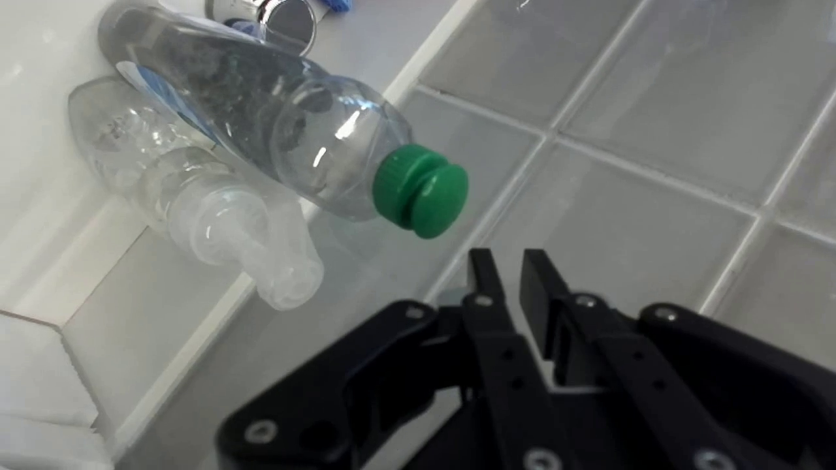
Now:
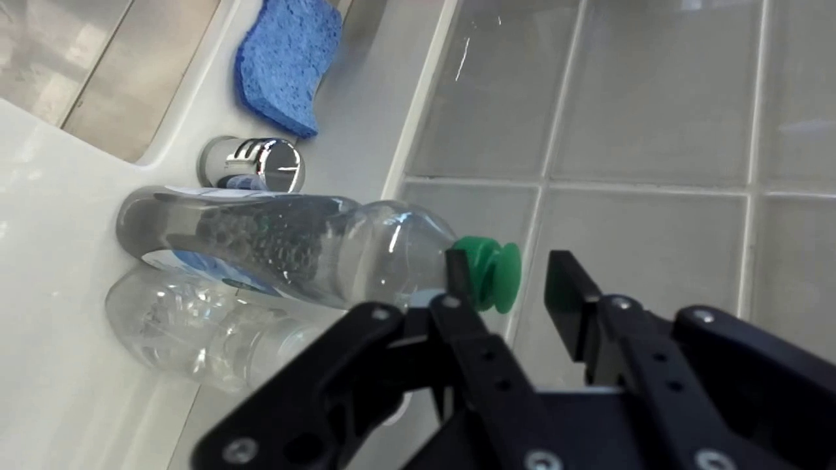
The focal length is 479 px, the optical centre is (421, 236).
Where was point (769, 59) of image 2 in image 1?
out of view
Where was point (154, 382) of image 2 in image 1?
[103, 200]
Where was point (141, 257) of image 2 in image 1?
[115, 66]
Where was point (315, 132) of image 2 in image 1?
[346, 7]
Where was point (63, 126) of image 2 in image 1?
out of view
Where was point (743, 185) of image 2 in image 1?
[758, 204]
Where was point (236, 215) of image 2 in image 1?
[203, 46]
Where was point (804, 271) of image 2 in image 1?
[777, 315]
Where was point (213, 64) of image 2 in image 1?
out of view
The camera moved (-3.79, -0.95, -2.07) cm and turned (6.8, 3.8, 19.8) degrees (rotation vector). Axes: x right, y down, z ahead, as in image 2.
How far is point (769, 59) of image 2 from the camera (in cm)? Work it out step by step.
In image 1: out of view, so can't triangulate
Depth by eye ≈ 25.2 cm
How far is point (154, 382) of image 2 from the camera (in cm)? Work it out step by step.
In image 1: (103, 200)
Lens distortion: small
Corrected for the turn = (103, 200) rotated by (-6.8, -3.8, -19.8) degrees = (68, 378)
Shift in x = 68 - 154 = -86 px
Pixels from centre = 68 - 421 = -353 px
Depth = (focal length * move right - pixels from centre * move ahead) / shift = (479 * (-3.79) - (-353) * (-2.07)) / (-86) = (-1815.41 - 730.71) / (-86) = -2546.12 / (-86) = 29.6 cm
